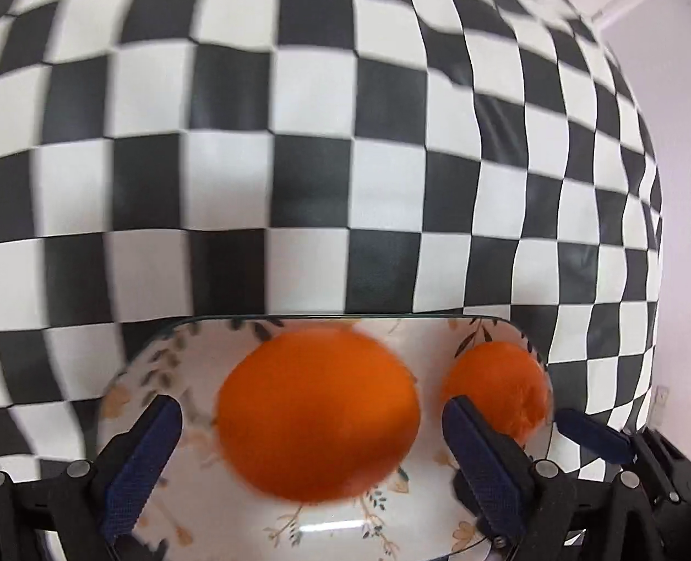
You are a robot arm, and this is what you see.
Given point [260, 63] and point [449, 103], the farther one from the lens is point [449, 103].
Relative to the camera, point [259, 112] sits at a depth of 13.9 cm.
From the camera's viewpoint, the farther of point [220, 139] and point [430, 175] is point [430, 175].
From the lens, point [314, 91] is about 14.4 cm away.
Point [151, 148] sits 12.6 cm from the camera.
